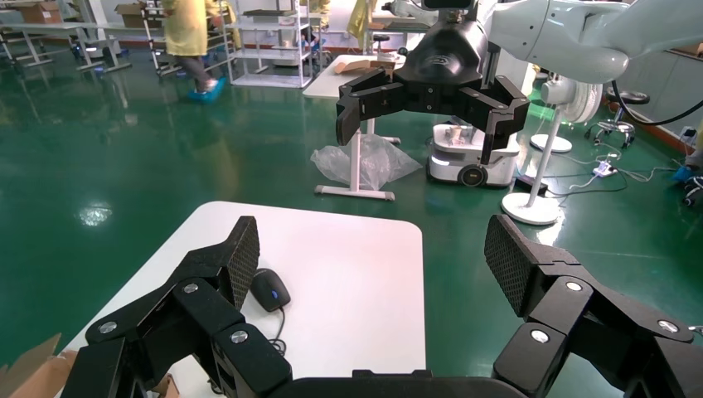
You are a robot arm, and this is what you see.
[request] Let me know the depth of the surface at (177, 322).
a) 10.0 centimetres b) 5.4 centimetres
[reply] a
